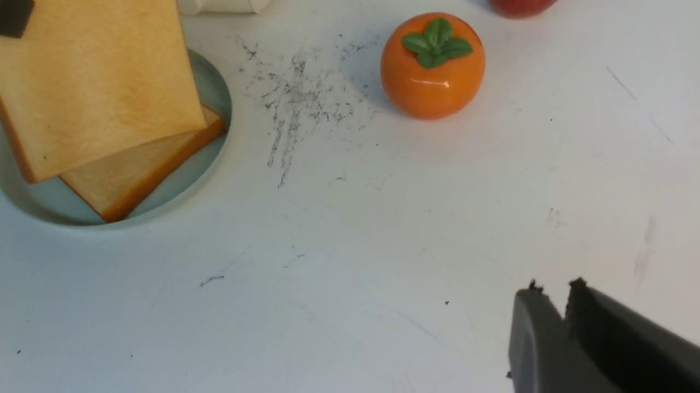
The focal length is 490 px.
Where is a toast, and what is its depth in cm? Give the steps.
Pixel: (112, 182)
Edge pixels: (84, 200), (217, 136)
Apparent size = sqrt((217 - 84)^2 + (200 - 136)^2) = 148 px
True size ≈ 11.1 cm
Distance = focal length * true size / apparent size = 490 * 11.1 / 148 = 36.8 cm
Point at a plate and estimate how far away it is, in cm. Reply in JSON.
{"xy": [45, 200], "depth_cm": 39.1}
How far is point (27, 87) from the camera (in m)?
0.295
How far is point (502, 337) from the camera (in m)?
0.334
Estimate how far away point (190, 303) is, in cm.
35.5
